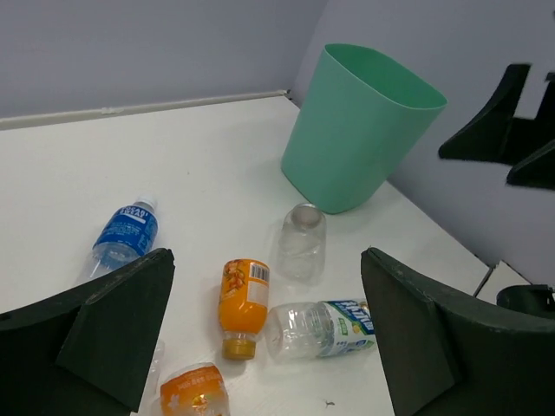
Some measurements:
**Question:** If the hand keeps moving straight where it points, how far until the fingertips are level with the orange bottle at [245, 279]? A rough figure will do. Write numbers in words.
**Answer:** One hundred twenty millimetres.

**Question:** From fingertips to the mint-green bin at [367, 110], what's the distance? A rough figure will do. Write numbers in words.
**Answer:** Four hundred twenty-nine millimetres.

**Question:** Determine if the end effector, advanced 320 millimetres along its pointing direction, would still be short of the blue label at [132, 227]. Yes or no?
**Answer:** No.

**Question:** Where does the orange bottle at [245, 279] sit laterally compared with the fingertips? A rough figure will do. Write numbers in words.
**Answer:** Left: thirty-six millimetres.

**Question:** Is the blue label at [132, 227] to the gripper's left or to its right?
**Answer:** Left.

